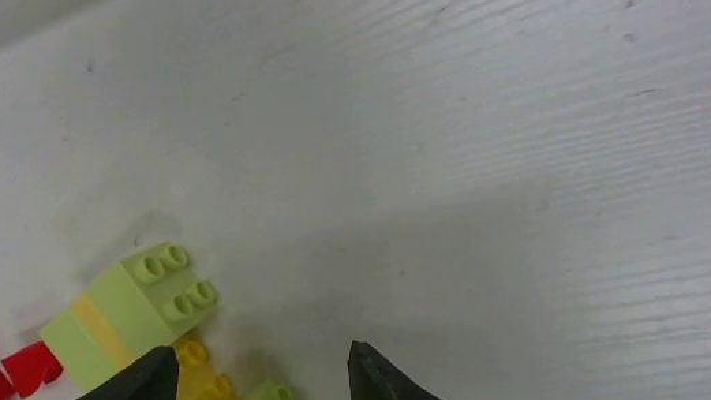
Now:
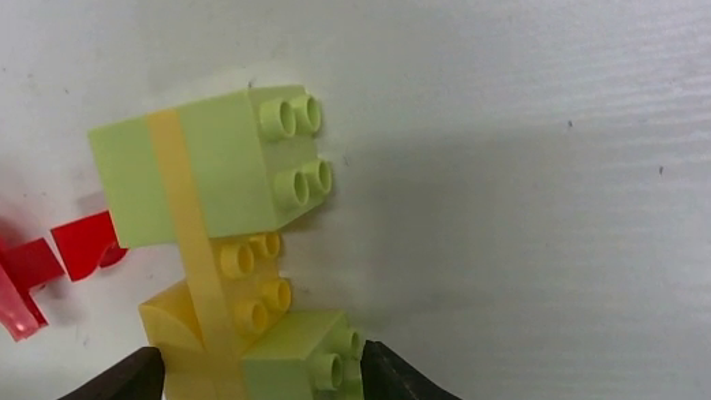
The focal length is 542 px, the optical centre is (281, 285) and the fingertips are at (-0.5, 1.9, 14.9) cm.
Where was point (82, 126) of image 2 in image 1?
[19, 277]
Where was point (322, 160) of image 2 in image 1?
[199, 280]
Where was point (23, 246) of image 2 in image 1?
out of view
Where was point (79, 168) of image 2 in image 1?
[19, 308]
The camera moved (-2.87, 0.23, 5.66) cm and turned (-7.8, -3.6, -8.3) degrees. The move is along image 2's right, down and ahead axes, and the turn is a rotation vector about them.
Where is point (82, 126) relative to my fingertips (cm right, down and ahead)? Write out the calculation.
Match in image 1: (19, 277)
Lens distortion: small
Without the rotation = (19, 277) rotated by (7.8, 3.6, 8.3) degrees = (65, 169)
Parallax in y = 169 - 126 = 43 px
Pixels from centre = 169 - 285 = -116 px
Depth = (focal length * move down - pixels from centre * move ahead) / parallax = (542 * 0.23 - (-116) * 5.66) / 43 = (124.66 - (-656.56)) / 43 = 781.22 / 43 = 18.2 cm
Right of the camera = (x - centre x) * depth / focal length = (82 - 281) * 18.2 / 542 = -6.7 cm
Down from the camera = (y - centre y) * depth / focal length = (126 - 285) * 18.2 / 542 = -5.3 cm
Offset = (right, down, depth) - fingertips = (-6.7, -5.3, 18.2) - (-0.5, 1.9, 14.9) = (-6.2, -7.2, 3.3) cm
Between the fingers? no
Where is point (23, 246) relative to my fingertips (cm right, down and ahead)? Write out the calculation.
Match in image 1: out of view, so can't triangulate
Depth by eye: about 19.2 cm
Right of the camera = (x - centre x) * depth / focal length = (23 - 281) * 19.2 / 542 = -9.1 cm
Down from the camera = (y - centre y) * depth / focal length = (246 - 285) * 19.2 / 542 = -1.4 cm
Offset = (right, down, depth) - fingertips = (-9.1, -1.4, 19.2) - (-0.5, 1.9, 14.9) = (-8.6, -3.3, 4.3) cm
Between the fingers? no
